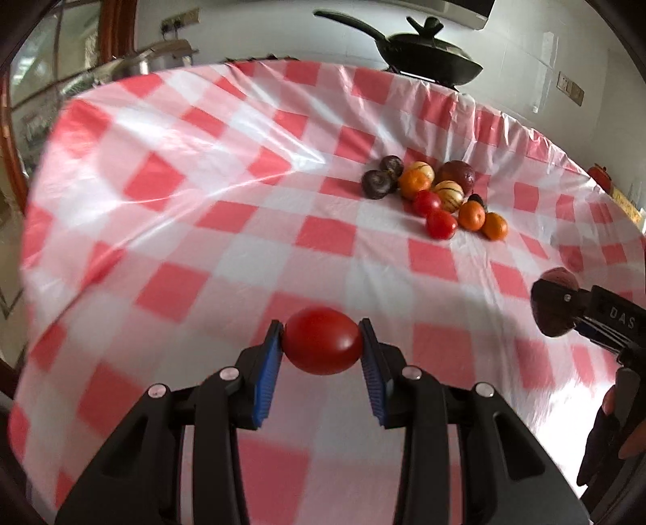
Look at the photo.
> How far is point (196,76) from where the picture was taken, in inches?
9.4 inches.
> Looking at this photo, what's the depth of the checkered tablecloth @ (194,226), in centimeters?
24.4 centimeters.
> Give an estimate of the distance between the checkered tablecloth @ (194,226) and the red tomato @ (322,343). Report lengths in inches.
8.4 inches.
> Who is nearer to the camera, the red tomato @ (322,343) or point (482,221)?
The red tomato @ (322,343).
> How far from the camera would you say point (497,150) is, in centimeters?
31.1 centimeters.
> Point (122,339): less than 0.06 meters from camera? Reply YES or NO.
NO.
